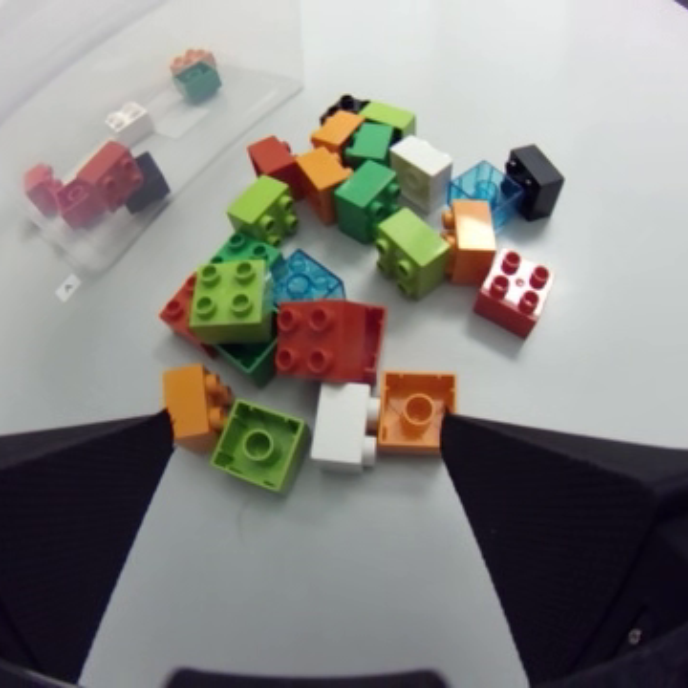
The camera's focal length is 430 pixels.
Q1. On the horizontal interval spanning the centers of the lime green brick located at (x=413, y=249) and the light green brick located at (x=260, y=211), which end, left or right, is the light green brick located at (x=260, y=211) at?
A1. left

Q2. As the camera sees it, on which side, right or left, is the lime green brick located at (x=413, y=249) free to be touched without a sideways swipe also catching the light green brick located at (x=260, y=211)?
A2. right

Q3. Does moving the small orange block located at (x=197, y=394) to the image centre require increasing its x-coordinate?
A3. yes

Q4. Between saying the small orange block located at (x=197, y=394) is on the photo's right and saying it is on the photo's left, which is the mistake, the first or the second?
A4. the first

